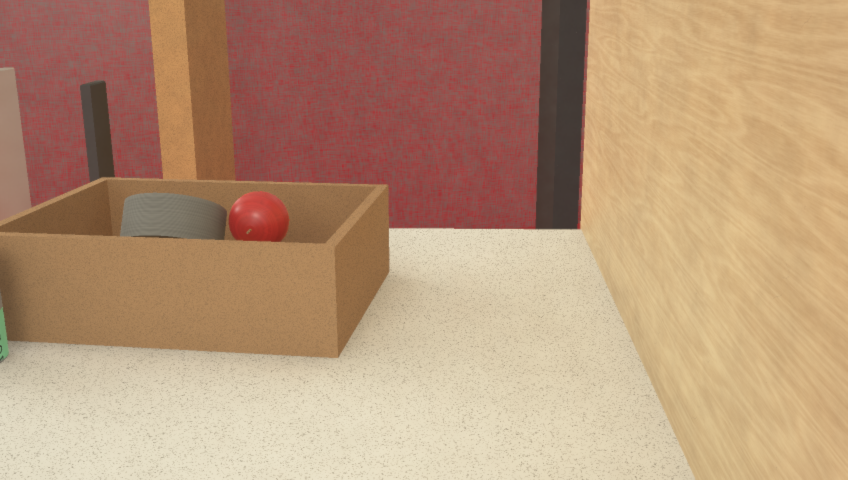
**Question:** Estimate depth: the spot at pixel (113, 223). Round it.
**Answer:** Its depth is about 1.3 m.

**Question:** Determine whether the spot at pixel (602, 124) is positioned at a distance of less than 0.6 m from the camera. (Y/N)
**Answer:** N

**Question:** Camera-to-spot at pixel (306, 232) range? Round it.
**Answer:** 1.2 m.

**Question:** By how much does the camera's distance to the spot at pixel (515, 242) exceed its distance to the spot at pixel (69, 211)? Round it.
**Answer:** 0.2 m, approximately.

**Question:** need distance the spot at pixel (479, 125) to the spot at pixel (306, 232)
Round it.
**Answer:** Estimated: 3.0 m.

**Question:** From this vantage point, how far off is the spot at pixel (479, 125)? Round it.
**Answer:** Looks like 4.2 m.

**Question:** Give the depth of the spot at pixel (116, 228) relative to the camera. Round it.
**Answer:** The depth is 1.3 m.

